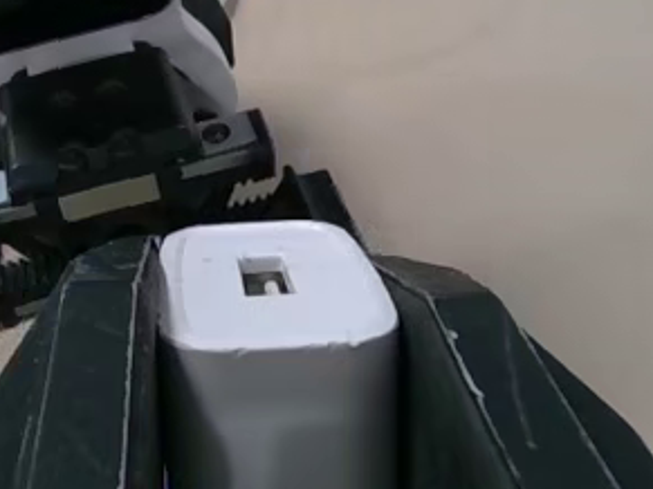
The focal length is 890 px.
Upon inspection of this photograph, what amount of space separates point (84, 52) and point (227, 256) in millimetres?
89

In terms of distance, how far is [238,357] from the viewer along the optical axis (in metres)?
0.075

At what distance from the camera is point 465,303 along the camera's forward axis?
0.263ft

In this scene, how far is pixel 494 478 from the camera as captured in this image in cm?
6.5

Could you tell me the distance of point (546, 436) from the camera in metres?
0.068

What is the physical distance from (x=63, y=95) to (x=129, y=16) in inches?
0.74

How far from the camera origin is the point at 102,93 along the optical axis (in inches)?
6.27

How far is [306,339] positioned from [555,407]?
0.065ft

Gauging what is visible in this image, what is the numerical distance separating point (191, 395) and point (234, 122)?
0.314 feet

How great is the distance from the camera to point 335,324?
0.079 metres

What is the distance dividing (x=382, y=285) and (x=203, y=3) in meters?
0.145

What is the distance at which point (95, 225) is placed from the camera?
0.503ft

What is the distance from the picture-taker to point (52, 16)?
5.83 inches

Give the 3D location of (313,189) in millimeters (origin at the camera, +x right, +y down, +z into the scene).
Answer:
(-3, -11, 170)

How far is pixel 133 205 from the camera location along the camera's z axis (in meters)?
0.155

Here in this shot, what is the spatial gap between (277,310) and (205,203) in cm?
8.6

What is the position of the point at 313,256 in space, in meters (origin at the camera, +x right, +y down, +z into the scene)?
(-0.002, 0.001, 0.090)

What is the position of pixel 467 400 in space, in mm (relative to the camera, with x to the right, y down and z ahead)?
(10, 12, 70)
